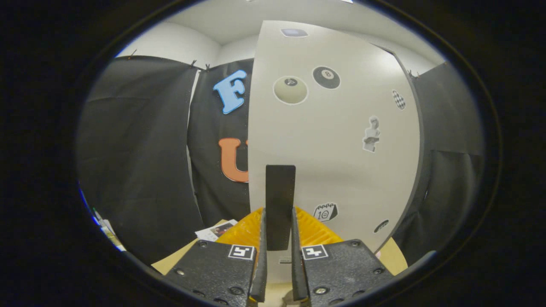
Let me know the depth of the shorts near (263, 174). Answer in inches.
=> not in the image
Order the printed paper near (215, 230) and the point at (203, 172) by distance to the camera: which is closest?
=> the printed paper near (215, 230)
